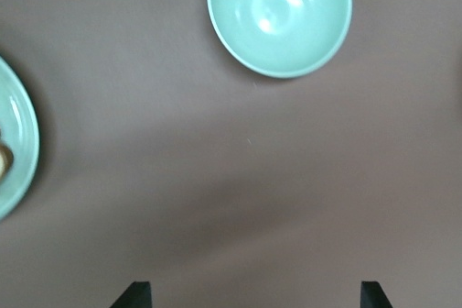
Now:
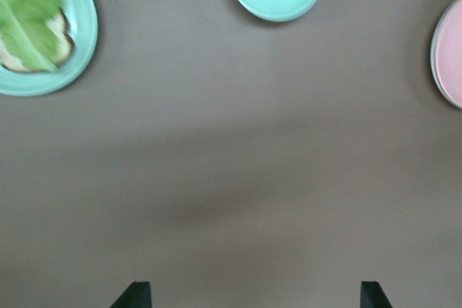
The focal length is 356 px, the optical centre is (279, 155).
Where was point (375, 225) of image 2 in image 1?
[445, 305]
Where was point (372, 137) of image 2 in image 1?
[430, 199]
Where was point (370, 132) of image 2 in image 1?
[426, 193]
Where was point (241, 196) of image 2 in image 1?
[271, 305]
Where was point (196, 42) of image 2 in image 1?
[184, 119]
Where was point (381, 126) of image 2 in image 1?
[440, 182]
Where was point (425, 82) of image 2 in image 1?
out of view
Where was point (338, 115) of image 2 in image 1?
[385, 180]
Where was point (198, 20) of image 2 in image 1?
[183, 89]
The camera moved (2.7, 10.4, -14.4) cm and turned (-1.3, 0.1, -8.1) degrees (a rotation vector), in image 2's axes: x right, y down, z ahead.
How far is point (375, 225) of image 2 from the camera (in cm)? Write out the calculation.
In image 1: (445, 305)
Lens distortion: small
With the camera's turn undone = (445, 305) rotated by (1.3, -0.1, 8.1) degrees = (421, 317)
Disparity in y = 317 - 225 = 92 px
Pixels from centre = 317 - 155 = 162 px
Depth = (focal length * move down - pixels from centre * move ahead) / disparity = (356 * 10.4 - 162 * (-14.4)) / 92 = (3702.4 - (-2332.8)) / 92 = 6035.2 / 92 = 65.6 cm
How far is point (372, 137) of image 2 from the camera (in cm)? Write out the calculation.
In image 1: (430, 199)
Lens distortion: small
With the camera's turn undone = (430, 199) rotated by (1.3, -0.1, 8.1) degrees = (422, 212)
Disparity in y = 212 - 137 = 75 px
Pixels from centre = 212 - 155 = 57 px
Depth = (focal length * move down - pixels from centre * move ahead) / disparity = (356 * 10.4 - 57 * (-14.4)) / 75 = (3702.4 - (-820.8)) / 75 = 4523.2 / 75 = 60.3 cm
